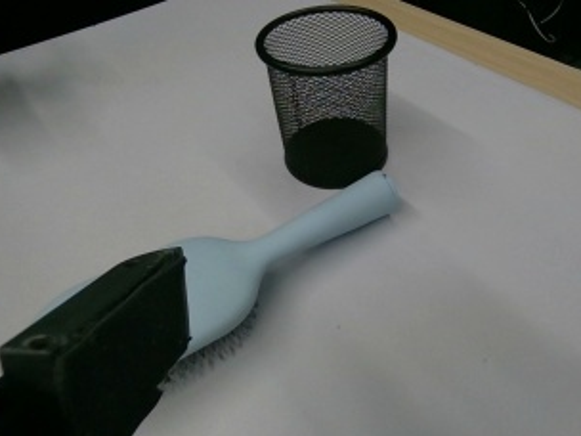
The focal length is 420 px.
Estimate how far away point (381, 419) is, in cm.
20.8
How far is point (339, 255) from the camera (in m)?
0.28
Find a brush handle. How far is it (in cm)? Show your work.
Location: (369, 199)
Opposite edges: (264, 259), (392, 186)
Apparent size = sqrt((392 - 264)^2 + (259 - 186)^2) = 147 px
Actual size: about 9.5 cm
Distance from the camera = focal length * actual size / apparent size = 420 * 9.5 / 147 = 27.1 cm
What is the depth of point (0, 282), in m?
0.28
